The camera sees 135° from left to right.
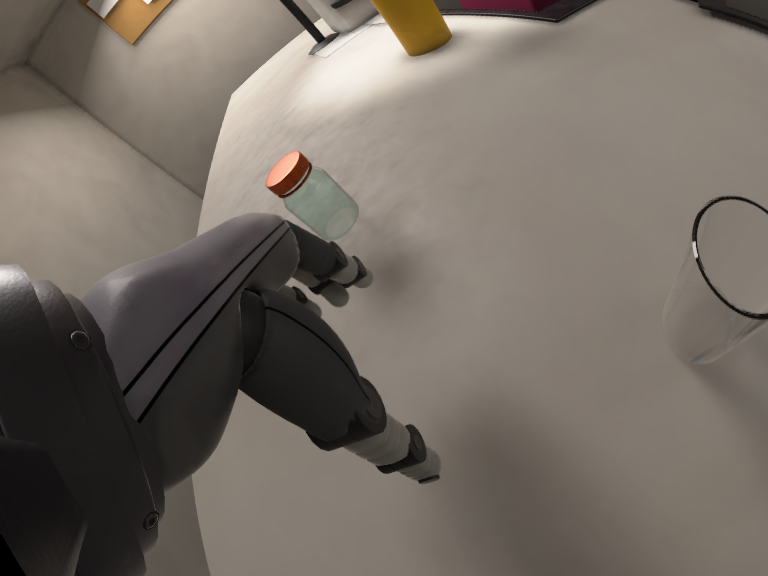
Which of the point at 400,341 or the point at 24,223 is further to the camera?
the point at 24,223

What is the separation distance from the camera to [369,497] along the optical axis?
8.04 inches

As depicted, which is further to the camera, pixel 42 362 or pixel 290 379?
pixel 290 379

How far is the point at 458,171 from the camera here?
0.301m

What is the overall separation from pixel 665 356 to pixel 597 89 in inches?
10.98

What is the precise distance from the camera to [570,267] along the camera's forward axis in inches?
7.95

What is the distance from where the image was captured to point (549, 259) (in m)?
0.213

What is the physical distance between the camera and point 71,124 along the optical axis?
4.696 ft

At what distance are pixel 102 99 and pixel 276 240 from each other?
316.6 centimetres

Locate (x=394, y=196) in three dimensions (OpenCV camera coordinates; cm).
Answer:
(1.1, -9.6, 33.4)

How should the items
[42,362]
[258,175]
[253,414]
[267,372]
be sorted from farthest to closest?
[258,175] > [253,414] > [267,372] > [42,362]

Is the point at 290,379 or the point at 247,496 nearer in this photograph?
the point at 290,379

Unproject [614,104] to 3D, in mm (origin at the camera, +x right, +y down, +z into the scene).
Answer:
(228, -182, 230)

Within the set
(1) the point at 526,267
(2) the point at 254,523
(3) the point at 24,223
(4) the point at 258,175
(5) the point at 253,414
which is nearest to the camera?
(1) the point at 526,267

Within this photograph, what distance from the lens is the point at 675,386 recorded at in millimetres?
131

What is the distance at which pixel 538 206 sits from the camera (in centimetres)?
23.6

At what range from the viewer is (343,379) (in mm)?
86

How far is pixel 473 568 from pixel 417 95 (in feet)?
1.730

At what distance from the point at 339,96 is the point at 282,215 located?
1.016ft

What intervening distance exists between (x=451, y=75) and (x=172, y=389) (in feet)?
1.629

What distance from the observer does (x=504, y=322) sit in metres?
0.213

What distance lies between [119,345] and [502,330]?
21.2cm

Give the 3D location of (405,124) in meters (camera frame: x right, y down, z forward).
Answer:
(0.028, -0.215, 0.391)
